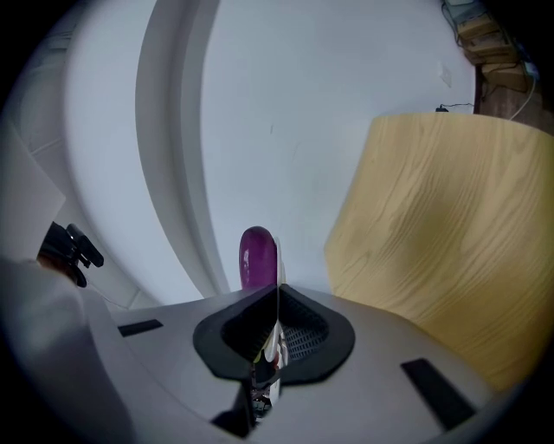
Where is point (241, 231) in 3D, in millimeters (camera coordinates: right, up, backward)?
(-191, -59, -667)

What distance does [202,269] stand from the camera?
2.749ft

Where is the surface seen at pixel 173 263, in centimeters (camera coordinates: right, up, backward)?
(-63.7, -26.0, -65.5)

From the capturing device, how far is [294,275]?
818mm

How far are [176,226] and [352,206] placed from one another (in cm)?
79.3

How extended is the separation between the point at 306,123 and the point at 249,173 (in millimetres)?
280

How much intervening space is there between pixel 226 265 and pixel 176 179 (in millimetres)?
635

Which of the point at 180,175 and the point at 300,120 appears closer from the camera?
the point at 300,120

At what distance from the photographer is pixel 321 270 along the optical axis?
756mm

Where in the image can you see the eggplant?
(257, 256)

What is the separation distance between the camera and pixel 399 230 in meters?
0.214

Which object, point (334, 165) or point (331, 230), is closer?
point (334, 165)

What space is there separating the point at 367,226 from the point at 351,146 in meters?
0.286

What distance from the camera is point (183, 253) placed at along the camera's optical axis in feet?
2.067

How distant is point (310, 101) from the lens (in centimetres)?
33.5

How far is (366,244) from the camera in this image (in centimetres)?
32.3

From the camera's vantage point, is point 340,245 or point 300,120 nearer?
point 300,120

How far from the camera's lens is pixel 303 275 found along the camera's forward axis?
2.646 feet
